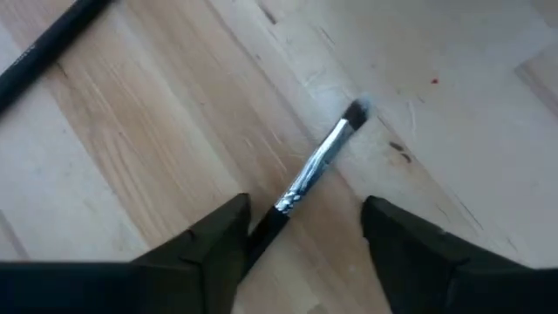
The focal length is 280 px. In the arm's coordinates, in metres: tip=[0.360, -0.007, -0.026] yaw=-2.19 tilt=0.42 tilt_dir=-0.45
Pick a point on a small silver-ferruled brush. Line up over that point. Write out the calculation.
Small silver-ferruled brush: at (311, 170)
Going straight down, the gripper lands at: (306, 205)
Gap right in the image ~ 0.002 m
Gap up in the image ~ 0.013 m
Image right, in the arm's axes = (cos(yaw), sin(yaw)) = (cos(-2.19), sin(-2.19)) = (-0.580, -0.814)
Image up, in the arm's axes = (-sin(yaw), cos(yaw)) = (0.814, -0.580)
Move = gap right * image right + gap up * image up = 0.002 * (-0.580, -0.814) + 0.013 * (0.814, -0.580) = (0.009, -0.009) m
New position = tip + move = (0.360, -0.007) + (0.009, -0.009) = (0.369, -0.016) m
Length of the move = sqrt(0.009**2 + (-0.009)**2) = 0.013 m
Already lined up (within 0.02 m)? 0.013 < 0.02, so yes
